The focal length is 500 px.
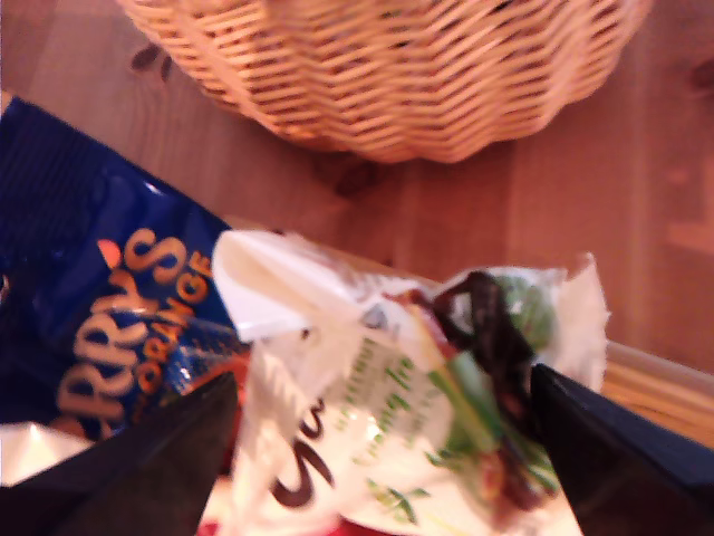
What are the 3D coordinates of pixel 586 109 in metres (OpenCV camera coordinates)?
(0.095, -0.070, 0.218)

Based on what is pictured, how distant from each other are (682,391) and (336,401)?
0.449ft

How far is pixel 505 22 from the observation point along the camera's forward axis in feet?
0.456

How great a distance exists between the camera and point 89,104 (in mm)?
284

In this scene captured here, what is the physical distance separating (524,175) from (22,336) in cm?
18.7

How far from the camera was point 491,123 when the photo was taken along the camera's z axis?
0.179 meters

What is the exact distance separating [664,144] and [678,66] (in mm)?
37

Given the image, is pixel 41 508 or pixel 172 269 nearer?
pixel 41 508

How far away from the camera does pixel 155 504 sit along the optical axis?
9.4 cm

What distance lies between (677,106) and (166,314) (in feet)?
0.698

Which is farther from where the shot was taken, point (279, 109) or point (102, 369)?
point (279, 109)

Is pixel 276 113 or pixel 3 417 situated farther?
pixel 276 113

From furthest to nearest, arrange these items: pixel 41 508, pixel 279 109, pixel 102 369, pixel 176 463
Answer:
1. pixel 279 109
2. pixel 102 369
3. pixel 176 463
4. pixel 41 508

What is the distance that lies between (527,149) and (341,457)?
15.8 centimetres

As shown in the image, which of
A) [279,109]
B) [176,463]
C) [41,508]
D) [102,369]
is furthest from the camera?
[279,109]

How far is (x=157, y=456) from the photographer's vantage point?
0.308 ft

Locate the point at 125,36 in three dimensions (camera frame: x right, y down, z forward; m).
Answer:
(-0.137, -0.136, 0.291)

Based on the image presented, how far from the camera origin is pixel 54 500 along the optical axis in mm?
70

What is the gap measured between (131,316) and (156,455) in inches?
2.36

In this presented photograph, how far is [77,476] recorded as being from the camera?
0.269 feet

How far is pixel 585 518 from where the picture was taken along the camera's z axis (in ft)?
0.348

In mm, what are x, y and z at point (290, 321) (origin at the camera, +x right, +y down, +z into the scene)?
(-15, 10, 104)

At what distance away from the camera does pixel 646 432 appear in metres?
0.093
